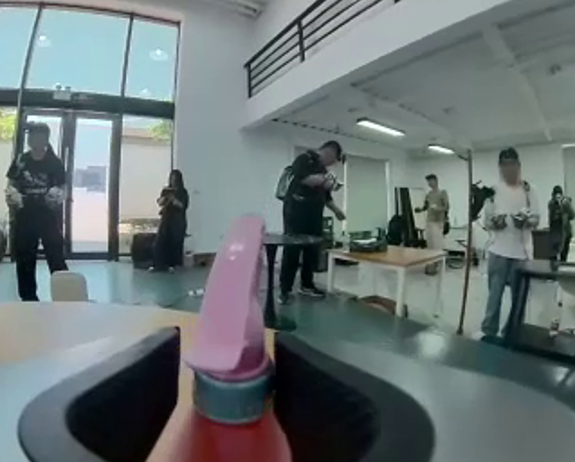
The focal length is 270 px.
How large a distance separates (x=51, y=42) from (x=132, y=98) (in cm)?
146.2

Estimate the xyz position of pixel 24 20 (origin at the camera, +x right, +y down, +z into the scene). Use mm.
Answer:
(-3457, -2825, 1944)

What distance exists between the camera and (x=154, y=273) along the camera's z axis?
2766 millimetres

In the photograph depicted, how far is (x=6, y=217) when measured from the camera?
7.441 ft

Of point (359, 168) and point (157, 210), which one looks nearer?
point (157, 210)

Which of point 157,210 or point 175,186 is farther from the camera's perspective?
point 157,210

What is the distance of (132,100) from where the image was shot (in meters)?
2.97

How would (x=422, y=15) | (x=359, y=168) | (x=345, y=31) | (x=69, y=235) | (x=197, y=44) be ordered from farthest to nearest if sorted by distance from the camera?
(x=359, y=168) > (x=197, y=44) > (x=69, y=235) > (x=345, y=31) > (x=422, y=15)

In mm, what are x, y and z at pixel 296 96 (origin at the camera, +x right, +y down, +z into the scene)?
(130, -1404, 2678)

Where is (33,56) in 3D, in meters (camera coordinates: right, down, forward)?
(-3.242, -2.246, 2.144)

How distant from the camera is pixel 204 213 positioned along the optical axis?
3566 mm

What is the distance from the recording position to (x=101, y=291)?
208.4cm

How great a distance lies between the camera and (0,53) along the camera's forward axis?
1.87m

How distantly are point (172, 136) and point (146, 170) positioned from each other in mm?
594

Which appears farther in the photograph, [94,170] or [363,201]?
[363,201]

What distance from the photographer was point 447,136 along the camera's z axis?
171.14 inches

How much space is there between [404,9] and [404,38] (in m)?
0.23

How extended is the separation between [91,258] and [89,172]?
3.676 ft

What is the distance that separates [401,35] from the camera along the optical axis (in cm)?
166.1

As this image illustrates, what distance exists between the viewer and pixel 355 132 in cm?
452.0

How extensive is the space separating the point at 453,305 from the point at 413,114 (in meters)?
2.45

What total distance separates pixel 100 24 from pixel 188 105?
1832 mm

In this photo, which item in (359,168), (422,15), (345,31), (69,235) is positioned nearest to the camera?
(422,15)
